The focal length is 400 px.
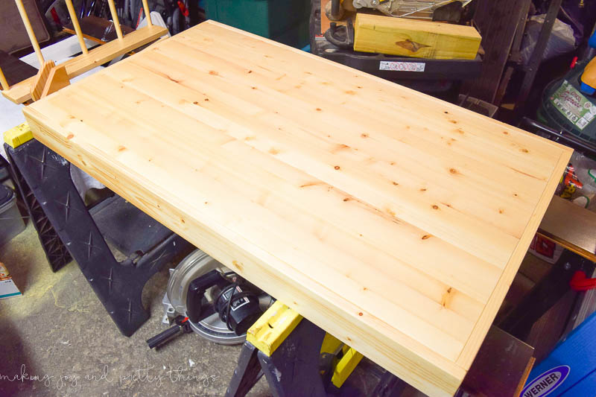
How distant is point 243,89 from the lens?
3.32ft

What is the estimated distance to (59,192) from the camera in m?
1.12

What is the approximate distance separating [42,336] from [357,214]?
1.34m

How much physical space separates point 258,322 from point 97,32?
179 centimetres

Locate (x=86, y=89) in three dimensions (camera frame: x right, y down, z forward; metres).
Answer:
(-0.52, -0.27, 0.99)

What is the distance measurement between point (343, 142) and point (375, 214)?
214mm

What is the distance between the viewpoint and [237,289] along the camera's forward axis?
111 cm

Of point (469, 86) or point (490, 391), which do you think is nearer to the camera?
point (490, 391)

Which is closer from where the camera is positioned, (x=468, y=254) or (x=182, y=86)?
(x=468, y=254)

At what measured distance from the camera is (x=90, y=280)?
1281mm

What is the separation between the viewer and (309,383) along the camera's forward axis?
82 cm

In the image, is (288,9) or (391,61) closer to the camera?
(391,61)

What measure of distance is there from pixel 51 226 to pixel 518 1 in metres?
2.24

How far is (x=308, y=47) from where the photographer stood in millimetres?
2703

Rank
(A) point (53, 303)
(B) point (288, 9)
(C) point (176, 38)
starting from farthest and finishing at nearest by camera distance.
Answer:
(B) point (288, 9) → (A) point (53, 303) → (C) point (176, 38)

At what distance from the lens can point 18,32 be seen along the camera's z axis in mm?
2674

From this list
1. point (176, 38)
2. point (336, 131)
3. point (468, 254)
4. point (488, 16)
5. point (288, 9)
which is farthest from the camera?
point (288, 9)

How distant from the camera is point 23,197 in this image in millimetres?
1428

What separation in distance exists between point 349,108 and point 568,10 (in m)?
1.99

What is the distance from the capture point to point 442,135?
91 centimetres

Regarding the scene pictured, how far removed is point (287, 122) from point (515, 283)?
49.5 inches

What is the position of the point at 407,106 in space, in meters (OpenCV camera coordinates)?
(0.27, -0.23, 0.99)

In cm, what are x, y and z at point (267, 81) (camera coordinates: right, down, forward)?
(-8, -30, 104)
